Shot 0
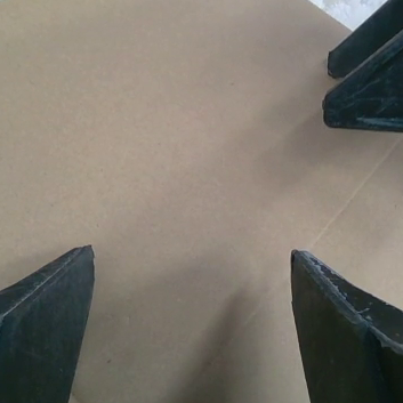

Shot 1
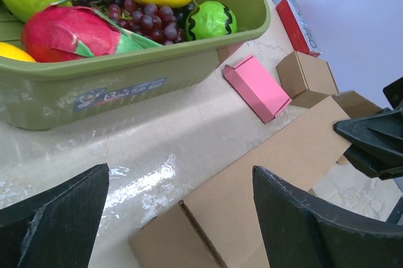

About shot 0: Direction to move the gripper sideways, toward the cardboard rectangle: left.
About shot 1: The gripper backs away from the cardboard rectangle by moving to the left.
